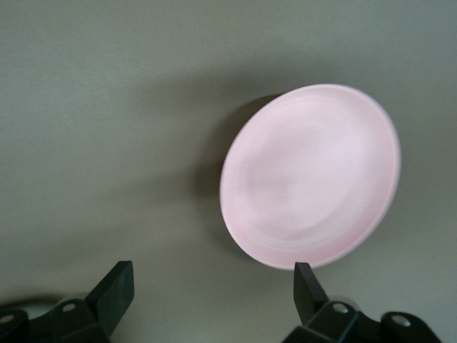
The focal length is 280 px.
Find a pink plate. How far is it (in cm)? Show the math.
Location: (311, 169)
Endpoints: (240, 246), (380, 106)
Size in pixels = √((380 − 240)² + (246 − 106)²) = 198 px
Physical size ≈ 19.8 cm
Depth = focal length × physical size ÷ size in pixels = 280 × 19.8 ÷ 198 = 28.0 cm
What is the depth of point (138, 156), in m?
0.259
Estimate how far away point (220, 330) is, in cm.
33.9
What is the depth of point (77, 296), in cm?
28.5
